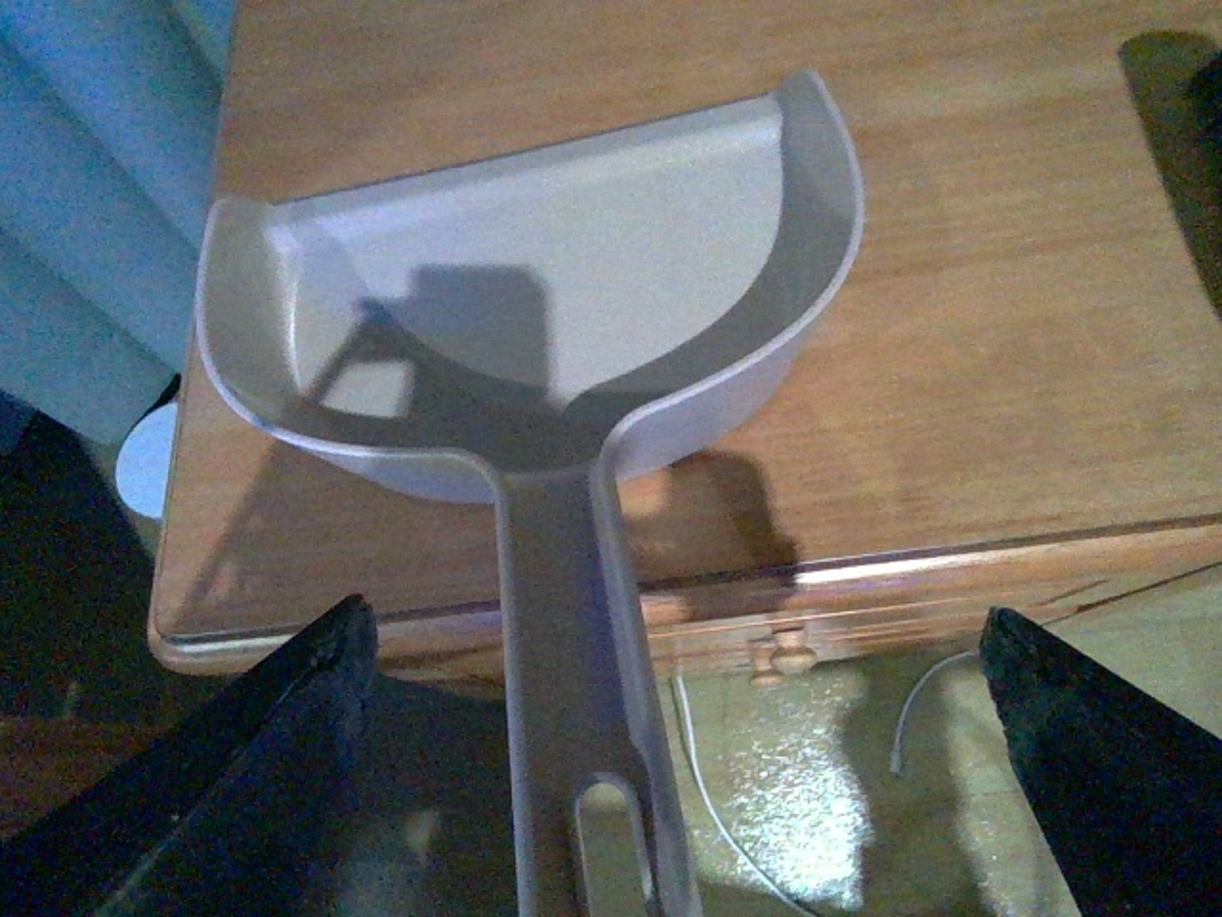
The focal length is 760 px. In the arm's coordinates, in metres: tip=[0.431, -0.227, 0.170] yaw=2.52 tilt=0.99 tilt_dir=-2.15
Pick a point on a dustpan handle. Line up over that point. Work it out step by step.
Dustpan handle: pixel (575, 726)
Where the gripper would land: (663, 702)
Error right in the image ≈ -0.018 m
Error up in the image ≈ -0.003 m
Image right, in the arm's axes = (cos(yaw), sin(yaw)) = (cos(2.52), sin(2.52)) = (-0.813, 0.582)
Image up, in the arm's axes = (-sin(yaw), cos(yaw)) = (-0.582, -0.813)
Move = error right · image right + error up · image up = -0.018 · (-0.813, 0.582) + (-0.003) · (-0.582, -0.813) = (0.016, -0.008) m
New position = tip + move = (0.431, -0.227) + (0.016, -0.008) = (0.447, -0.235) m
Length of the move = √(0.016² + (-0.008)²) = 0.018 m
Lined up before the move (within 0.02 m)? 0.018 < 0.02, so yes
